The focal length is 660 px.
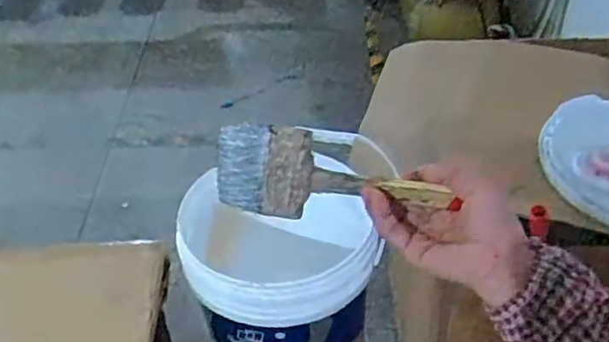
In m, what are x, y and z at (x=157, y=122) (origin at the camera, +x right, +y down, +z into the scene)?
(-0.612, -0.202, 2.769)

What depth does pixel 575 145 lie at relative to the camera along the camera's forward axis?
1.073 meters

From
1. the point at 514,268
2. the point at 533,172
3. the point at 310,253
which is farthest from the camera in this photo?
the point at 310,253

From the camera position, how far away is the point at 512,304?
0.463 meters

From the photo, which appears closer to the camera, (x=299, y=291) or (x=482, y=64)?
(x=299, y=291)

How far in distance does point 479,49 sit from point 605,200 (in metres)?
0.467

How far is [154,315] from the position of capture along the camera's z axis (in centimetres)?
97.2

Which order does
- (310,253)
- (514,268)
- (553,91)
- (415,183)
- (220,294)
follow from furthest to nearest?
1. (553,91)
2. (310,253)
3. (220,294)
4. (415,183)
5. (514,268)

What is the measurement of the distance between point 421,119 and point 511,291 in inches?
34.16

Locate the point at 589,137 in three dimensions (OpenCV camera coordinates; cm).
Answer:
(46.5, -5.5, 108.8)

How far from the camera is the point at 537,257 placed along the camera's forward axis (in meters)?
0.469

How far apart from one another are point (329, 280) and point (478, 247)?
1.565 feet

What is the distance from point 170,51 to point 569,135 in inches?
82.28

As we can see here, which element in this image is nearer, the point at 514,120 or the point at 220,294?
the point at 220,294

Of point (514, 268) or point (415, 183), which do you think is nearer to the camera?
point (514, 268)

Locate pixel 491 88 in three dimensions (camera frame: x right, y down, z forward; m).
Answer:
(0.378, -0.167, 1.350)

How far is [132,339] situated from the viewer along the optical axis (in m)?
0.917

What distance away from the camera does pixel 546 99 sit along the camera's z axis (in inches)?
53.58

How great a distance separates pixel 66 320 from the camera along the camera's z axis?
0.911 metres

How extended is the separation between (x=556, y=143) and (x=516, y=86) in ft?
1.016

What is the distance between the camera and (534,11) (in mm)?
2355

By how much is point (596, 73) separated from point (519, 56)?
6.98 inches

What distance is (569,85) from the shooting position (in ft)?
4.578
